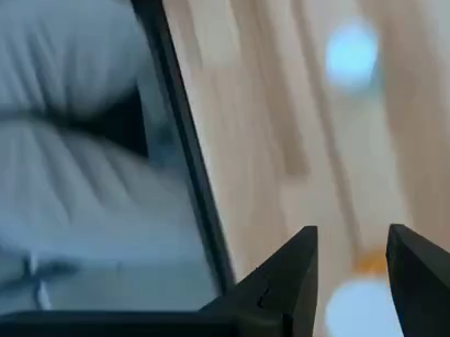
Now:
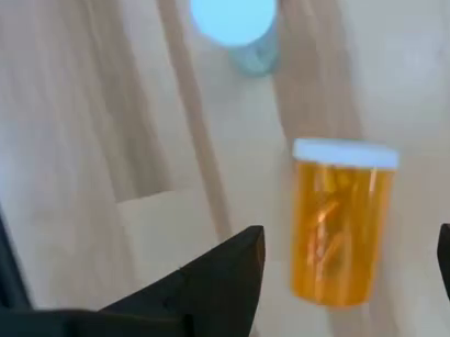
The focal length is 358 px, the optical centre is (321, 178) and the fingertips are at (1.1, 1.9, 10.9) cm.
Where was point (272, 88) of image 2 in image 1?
[383, 113]
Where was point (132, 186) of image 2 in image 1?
[284, 168]
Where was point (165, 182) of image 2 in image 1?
[305, 169]
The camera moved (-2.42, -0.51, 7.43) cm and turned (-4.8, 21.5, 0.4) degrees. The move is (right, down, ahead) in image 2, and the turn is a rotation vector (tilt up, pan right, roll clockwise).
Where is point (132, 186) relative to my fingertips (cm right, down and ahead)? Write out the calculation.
Match in image 1: (284, 168)
Lens distortion: too large to triangulate
Depth by eye ≈ 17.2 cm
Right of the camera = (x − centre x) × depth / focal length = (132 − 321) × 17.2 / 358 = -9.1 cm
Down from the camera = (y − centre y) × depth / focal length = (186 − 178) × 17.2 / 358 = 0.4 cm
Offset = (right, down, depth) − fingertips = (-9.1, 0.4, 17.2) − (1.1, 1.9, 10.9) = (-10.2, -1.5, 6.3) cm
Would the fingertips close on that exact spot? no
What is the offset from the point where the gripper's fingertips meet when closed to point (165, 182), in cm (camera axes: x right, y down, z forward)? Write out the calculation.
Match in image 1: (305, 169)
Lens distortion: too large to triangulate
Depth by eye ≈ 17.3 cm
Right of the camera = (x − centre x) × depth / focal length = (165 − 321) × 17.3 / 358 = -7.5 cm
Down from the camera = (y − centre y) × depth / focal length = (182 − 178) × 17.3 / 358 = 0.2 cm
Offset = (right, down, depth) − fingertips = (-7.5, 0.2, 17.3) − (1.1, 1.9, 10.9) = (-8.6, -1.7, 6.4) cm
Would the fingertips close on that exact spot? no
